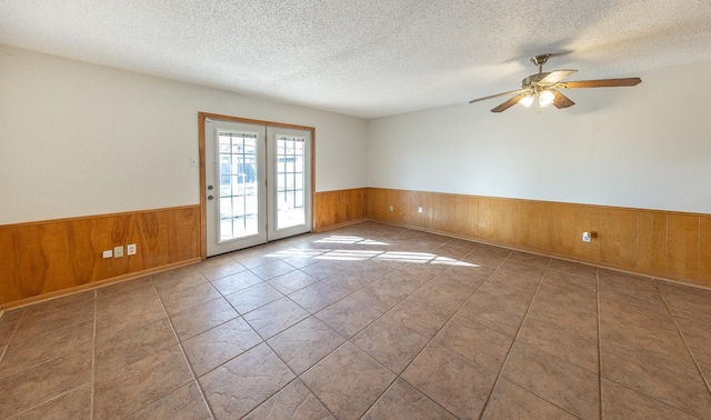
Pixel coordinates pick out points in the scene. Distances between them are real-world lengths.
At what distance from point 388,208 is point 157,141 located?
4.41 meters

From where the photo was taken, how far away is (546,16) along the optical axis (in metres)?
2.06

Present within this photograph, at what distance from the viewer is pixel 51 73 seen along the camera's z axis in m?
2.74

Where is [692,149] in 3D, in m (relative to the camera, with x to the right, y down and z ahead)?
(3.80, -0.68, 3.08)

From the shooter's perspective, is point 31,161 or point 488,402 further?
point 31,161

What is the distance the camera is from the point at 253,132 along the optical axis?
4.36 m

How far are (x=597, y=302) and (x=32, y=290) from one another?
5662mm

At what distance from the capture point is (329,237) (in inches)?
205

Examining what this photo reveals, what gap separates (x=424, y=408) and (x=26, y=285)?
3.85 m

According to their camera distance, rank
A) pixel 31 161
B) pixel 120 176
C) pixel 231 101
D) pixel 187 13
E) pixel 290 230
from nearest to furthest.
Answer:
pixel 187 13 < pixel 31 161 < pixel 120 176 < pixel 231 101 < pixel 290 230

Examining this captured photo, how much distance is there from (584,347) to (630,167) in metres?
2.73

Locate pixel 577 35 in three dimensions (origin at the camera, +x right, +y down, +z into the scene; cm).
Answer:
(190, -150, 234)

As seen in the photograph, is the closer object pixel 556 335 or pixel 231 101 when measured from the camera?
pixel 556 335

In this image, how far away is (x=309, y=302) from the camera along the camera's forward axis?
2709mm

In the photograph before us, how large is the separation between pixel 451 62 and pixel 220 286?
356 cm

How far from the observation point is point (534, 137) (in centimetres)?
415

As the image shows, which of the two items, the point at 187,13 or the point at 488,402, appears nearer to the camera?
the point at 488,402

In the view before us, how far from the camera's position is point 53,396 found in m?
1.61

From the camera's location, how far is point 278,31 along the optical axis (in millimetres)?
2295

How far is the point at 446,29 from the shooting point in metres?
2.25

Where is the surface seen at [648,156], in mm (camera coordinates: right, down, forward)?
(3569, -657, 3326)

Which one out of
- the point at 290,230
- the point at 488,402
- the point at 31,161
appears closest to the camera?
the point at 488,402

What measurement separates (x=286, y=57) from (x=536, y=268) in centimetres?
401
